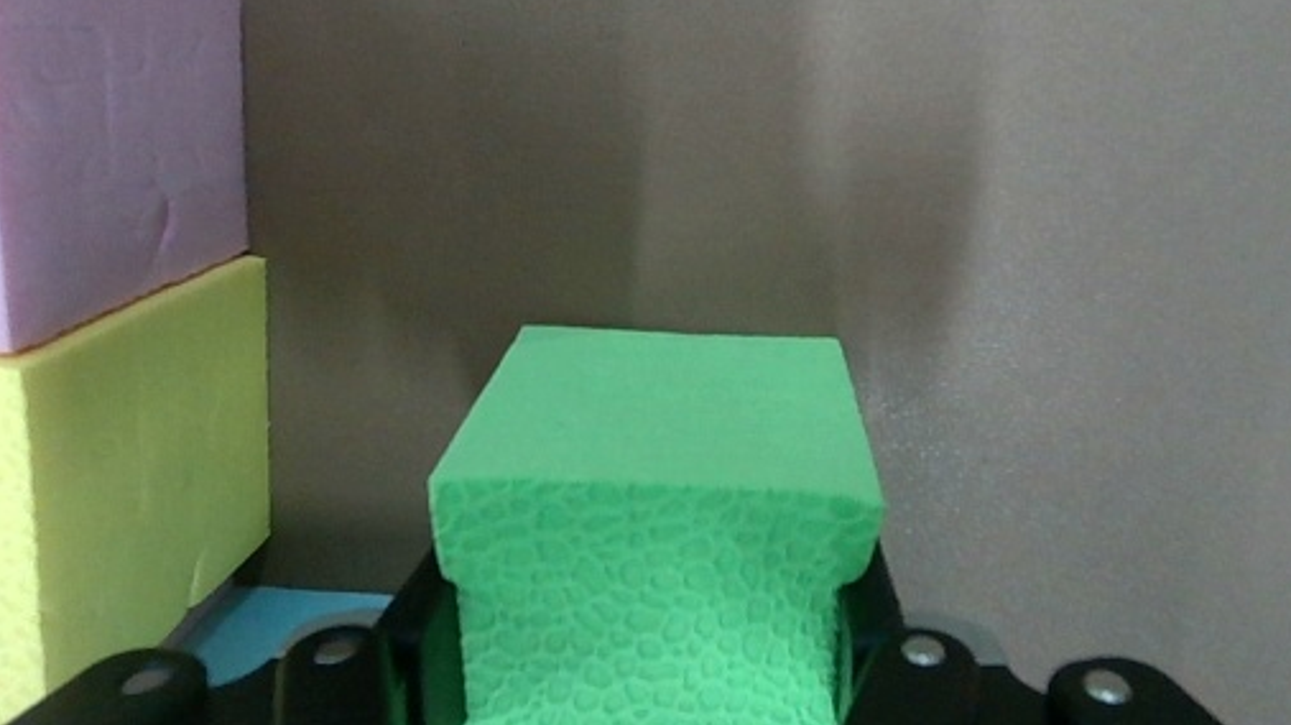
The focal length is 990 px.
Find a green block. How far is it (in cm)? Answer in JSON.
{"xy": [654, 501], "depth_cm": 12.7}
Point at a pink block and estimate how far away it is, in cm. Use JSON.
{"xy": [70, 72], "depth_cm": 13.9}
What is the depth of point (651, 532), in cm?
12.8
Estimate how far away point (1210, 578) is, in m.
0.189
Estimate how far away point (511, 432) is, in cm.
13.9
